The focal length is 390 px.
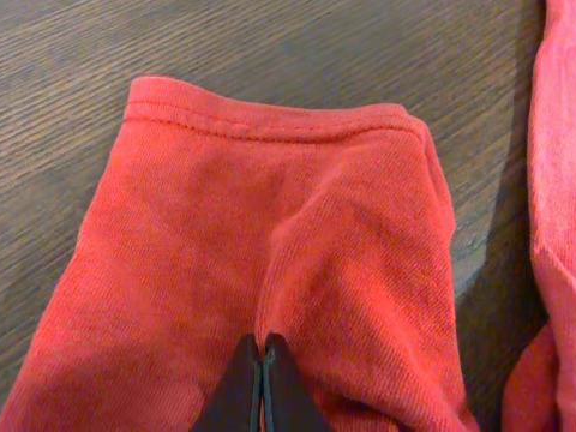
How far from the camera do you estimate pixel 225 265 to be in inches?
4.30

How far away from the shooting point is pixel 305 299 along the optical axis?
9.9cm

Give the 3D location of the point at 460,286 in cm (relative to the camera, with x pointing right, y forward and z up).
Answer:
(5.2, 12.0, -2.1)

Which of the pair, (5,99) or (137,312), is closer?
(137,312)

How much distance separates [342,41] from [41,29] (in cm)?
11.5

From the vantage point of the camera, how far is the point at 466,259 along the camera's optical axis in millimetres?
124

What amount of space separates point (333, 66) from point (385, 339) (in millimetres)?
103

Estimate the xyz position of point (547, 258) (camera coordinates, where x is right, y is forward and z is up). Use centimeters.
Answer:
(7.4, 11.5, -1.2)

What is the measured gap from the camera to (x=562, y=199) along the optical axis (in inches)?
5.16

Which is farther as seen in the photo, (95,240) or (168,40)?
(168,40)

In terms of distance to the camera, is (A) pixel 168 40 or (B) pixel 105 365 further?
(A) pixel 168 40

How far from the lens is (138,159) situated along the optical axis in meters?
0.12

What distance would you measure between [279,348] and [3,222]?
0.09 metres

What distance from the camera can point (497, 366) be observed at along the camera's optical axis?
0.365 feet

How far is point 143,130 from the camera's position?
12.1cm

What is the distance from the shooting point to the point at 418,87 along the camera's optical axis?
151mm

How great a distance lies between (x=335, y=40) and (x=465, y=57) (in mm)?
53

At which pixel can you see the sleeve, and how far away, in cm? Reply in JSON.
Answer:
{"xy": [265, 205], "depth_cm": 11.6}
